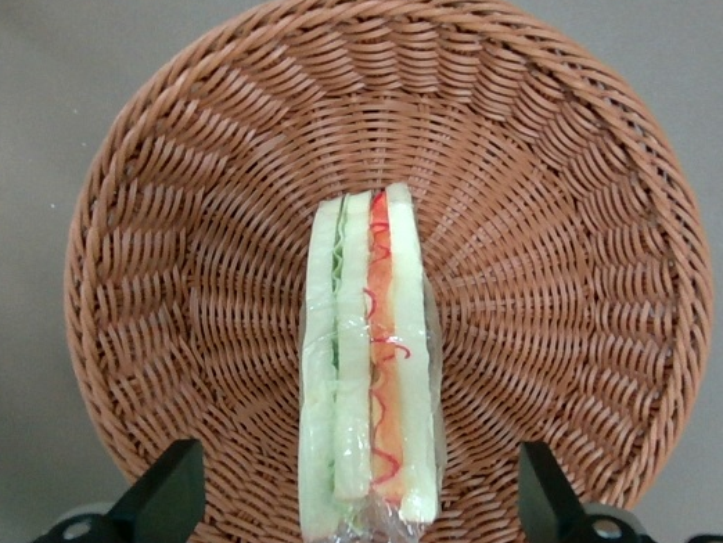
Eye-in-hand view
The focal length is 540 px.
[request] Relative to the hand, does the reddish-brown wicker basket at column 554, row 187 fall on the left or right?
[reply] right
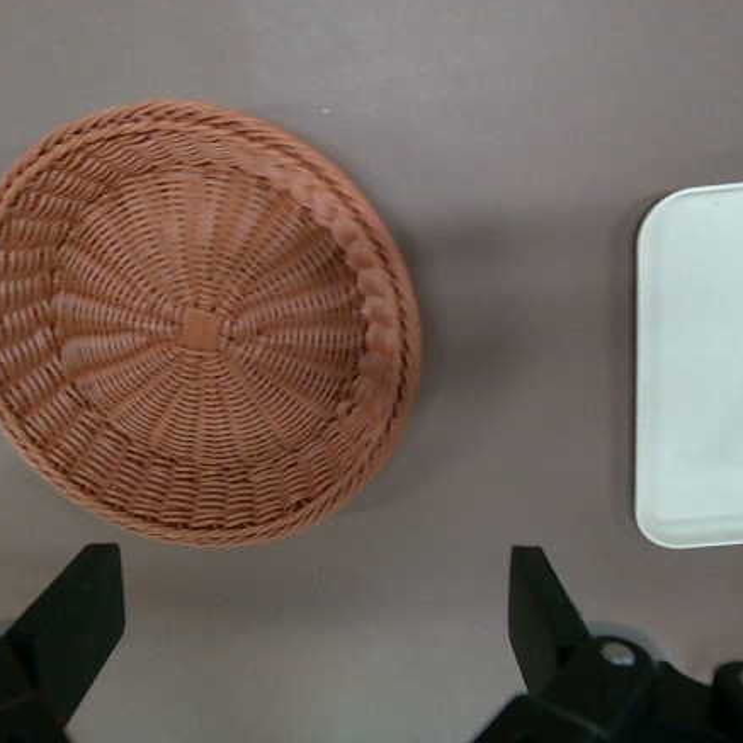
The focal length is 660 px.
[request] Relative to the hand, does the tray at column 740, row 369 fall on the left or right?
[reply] right
